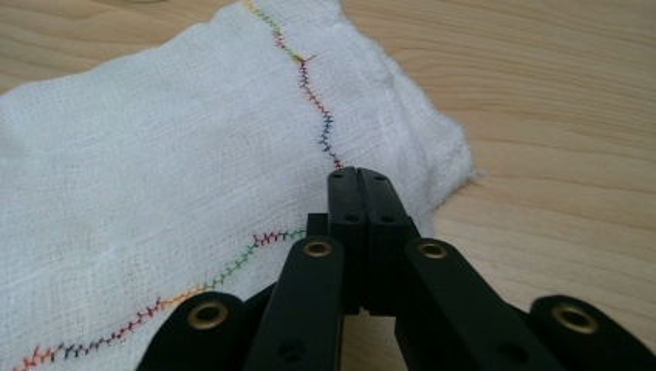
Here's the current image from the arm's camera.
Seen from the camera, the spot at (485,132) lies further off than the cloth near (157,155) by about 2.8 centimetres.
The straight-line distance between the spot at (102,138) and the cloth near (157,155) is 3.9 centimetres.
The real-world distance between the spot at (485,132) and the spot at (127,279) is approximately 13.6 centimetres.
Measured from the camera, the spot at (70,266) is 9.2 centimetres away.
Between the spot at (73,192) and the spot at (102,138), the one that lies farther from the camera is the spot at (102,138).
The distance from the camera to the spot at (127,279) is 9.0 centimetres.
